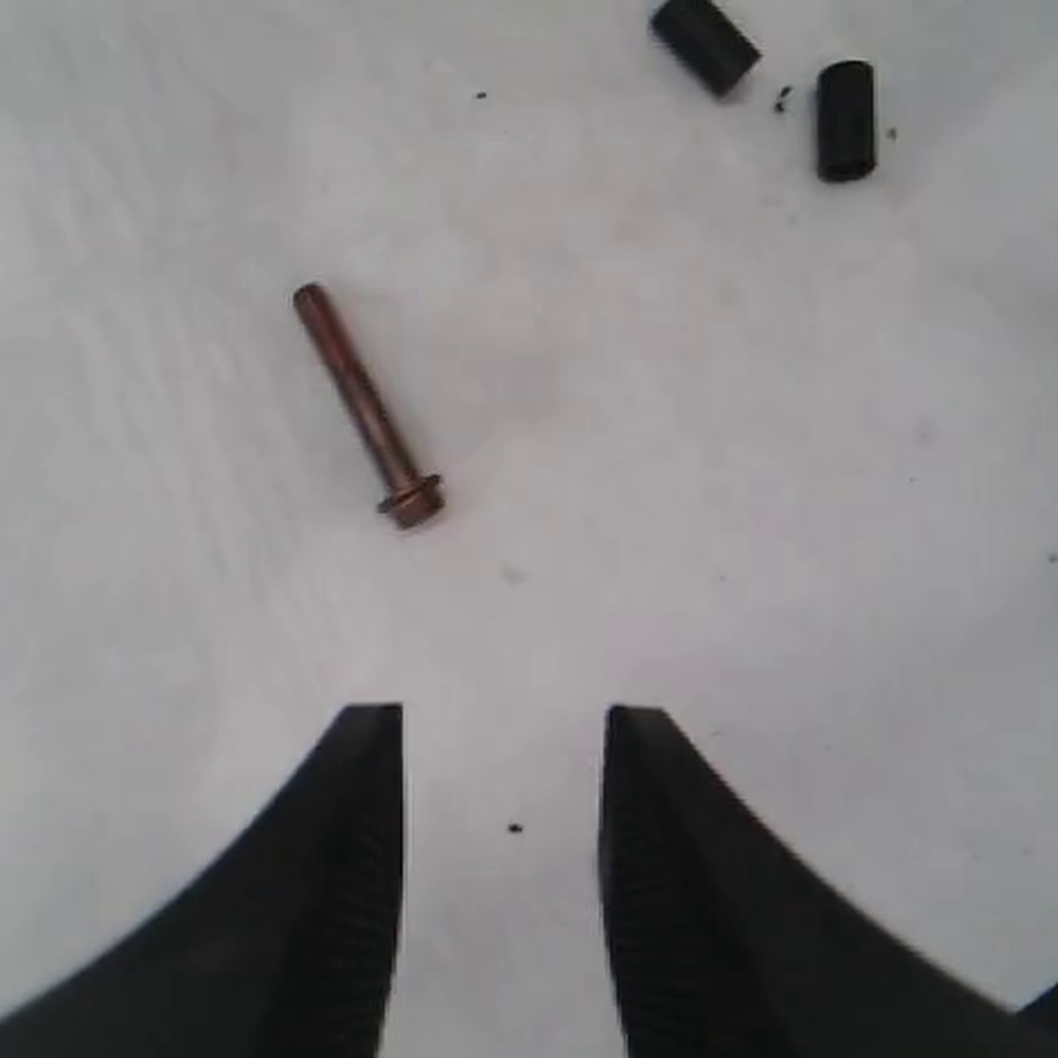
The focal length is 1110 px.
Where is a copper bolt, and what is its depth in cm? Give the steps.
Pixel: (413, 500)
Endpoints: (293, 303), (424, 518)
Size in pixels = sqrt((424 - 293)**2 + (518 - 303)**2) = 252 px
True size ~ 7.0 cm
Depth = focal length * true size / size in pixels = 1110 * 7.0 / 252 = 30.8 cm
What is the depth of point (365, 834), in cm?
9.1
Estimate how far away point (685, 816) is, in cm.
9.1
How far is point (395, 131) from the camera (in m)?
0.325
